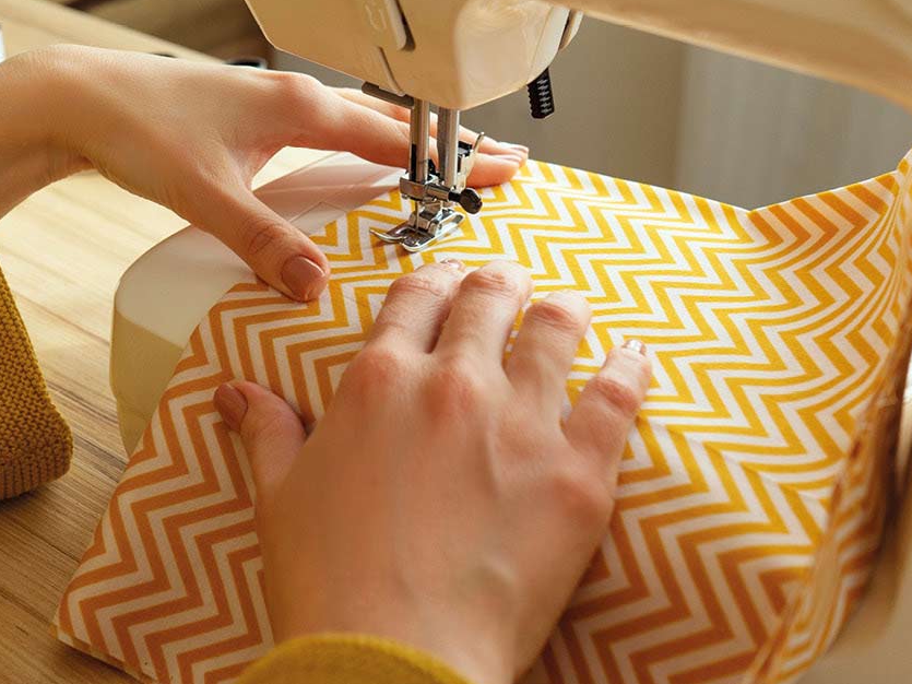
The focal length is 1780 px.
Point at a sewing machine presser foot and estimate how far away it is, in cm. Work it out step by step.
Position in the image: (433, 173)
Edge pixels: (428, 104), (433, 240)
Span in pixels = √((433 − 428)² + (240 − 104)²) = 136 px
Actual span ≈ 3.9 cm
Depth = focal length × actual span ÷ span in pixels = 1780 × 3.9 ÷ 136 = 51.0 cm
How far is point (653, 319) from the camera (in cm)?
47.3
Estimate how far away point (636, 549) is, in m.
0.41
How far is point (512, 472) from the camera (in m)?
0.41
